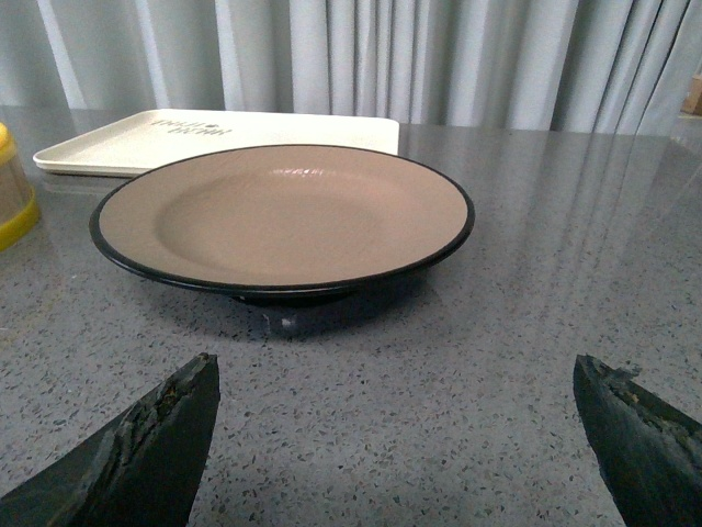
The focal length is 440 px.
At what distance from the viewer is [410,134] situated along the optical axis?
2.049 ft

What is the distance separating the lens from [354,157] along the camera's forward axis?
34.7 cm

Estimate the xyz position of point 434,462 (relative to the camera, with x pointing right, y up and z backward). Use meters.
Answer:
(0.032, -0.074, -0.167)

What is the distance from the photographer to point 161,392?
0.081 metres

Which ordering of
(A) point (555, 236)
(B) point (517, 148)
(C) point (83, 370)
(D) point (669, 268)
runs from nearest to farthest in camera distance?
(C) point (83, 370), (D) point (669, 268), (A) point (555, 236), (B) point (517, 148)

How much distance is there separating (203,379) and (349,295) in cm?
17.5

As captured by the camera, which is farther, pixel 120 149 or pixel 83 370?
pixel 120 149

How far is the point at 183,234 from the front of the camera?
26.8 cm

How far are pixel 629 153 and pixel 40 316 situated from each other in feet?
2.118

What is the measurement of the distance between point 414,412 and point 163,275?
122 mm

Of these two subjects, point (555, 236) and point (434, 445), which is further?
point (555, 236)

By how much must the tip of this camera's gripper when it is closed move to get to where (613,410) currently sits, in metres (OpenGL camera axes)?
(0.044, -0.005, 0.015)

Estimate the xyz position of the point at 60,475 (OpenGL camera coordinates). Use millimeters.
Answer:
(-42, -30, -62)

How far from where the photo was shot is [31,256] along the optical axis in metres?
0.300

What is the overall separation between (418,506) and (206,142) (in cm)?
52.9

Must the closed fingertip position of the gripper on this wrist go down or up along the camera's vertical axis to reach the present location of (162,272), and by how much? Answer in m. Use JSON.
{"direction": "up", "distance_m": 0.021}

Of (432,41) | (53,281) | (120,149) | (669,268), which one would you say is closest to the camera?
(53,281)

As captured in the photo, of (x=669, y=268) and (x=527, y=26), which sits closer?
(x=669, y=268)

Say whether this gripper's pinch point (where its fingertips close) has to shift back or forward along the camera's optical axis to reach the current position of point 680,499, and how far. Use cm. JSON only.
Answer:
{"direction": "back", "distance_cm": 2.9}

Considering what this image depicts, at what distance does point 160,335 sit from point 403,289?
0.140m

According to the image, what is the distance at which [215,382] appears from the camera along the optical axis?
9.8cm

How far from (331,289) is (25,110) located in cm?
84.1

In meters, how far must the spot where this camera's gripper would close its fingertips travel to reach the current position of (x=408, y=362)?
0.118

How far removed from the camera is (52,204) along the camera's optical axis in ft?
1.250

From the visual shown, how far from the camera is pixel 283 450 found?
170mm

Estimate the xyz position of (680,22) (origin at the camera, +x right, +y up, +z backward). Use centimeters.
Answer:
(42.9, 32.1, -56.7)

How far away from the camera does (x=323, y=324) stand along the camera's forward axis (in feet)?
0.783
